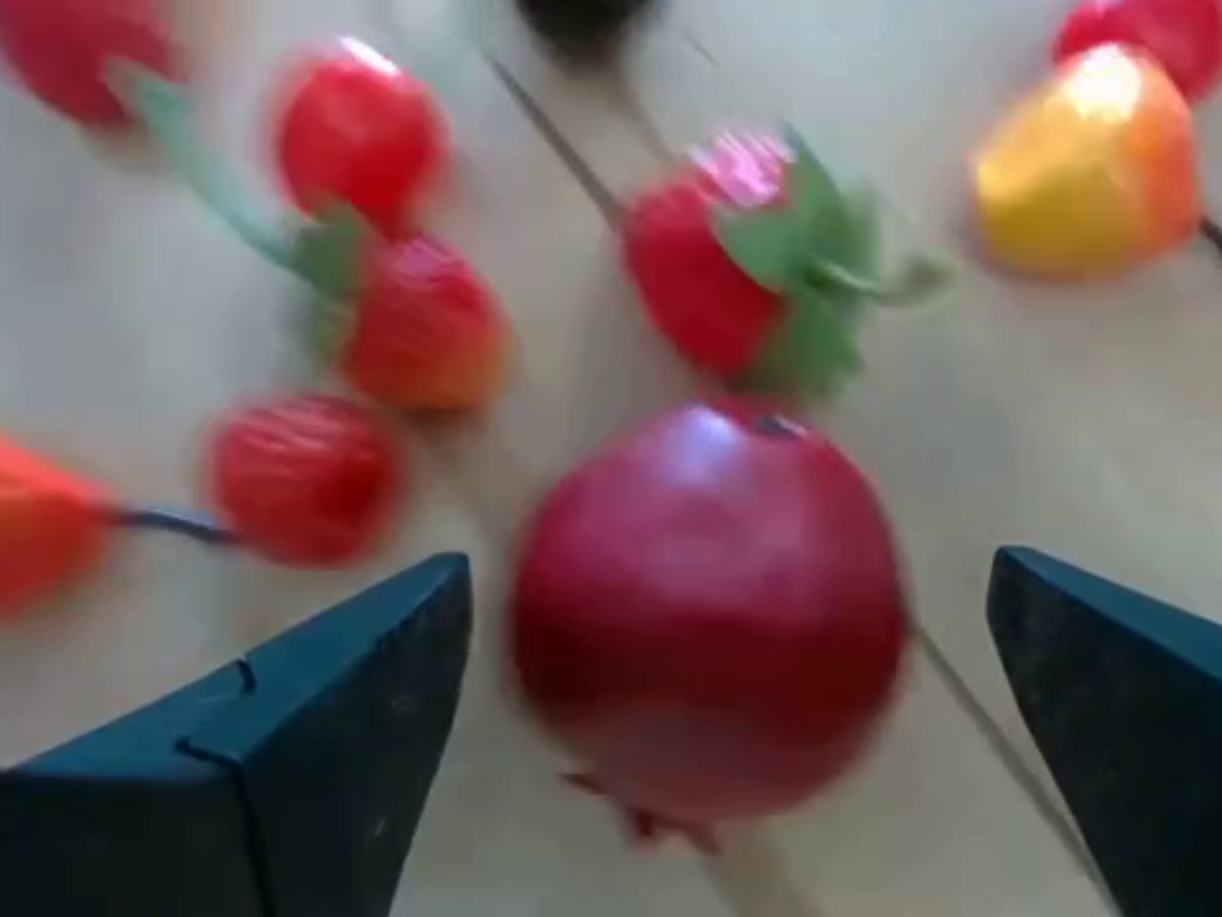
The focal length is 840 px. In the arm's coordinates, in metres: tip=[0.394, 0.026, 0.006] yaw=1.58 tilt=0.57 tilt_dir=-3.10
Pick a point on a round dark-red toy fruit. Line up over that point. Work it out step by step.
Round dark-red toy fruit: pixel (709, 638)
Going straight down, the gripper lands at: (751, 597)
Gap right in the image ≈ -0.006 m
Gap up in the image ≈ -0.005 m
Image right, in the arm's axes = (cos(yaw), sin(yaw)) = (cos(1.58), sin(1.58)) = (-0.009, 1.000)
Image up, in the arm's axes = (-sin(yaw), cos(yaw)) = (-1.000, -0.009)
Move = gap right × image right + gap up × image up = -0.006 × (-0.009, 1.000) + (-0.005) × (-1.000, -0.009) = (0.005, -0.006) m
Target = tip + move = (0.394, 0.026) + (0.005, -0.006) = (0.399, 0.020) m
Length of the move = √(0.005² + (-0.006)²) = 0.008 m
Lined up before moving (within 0.02 m)? 0.008 < 0.02, so yes
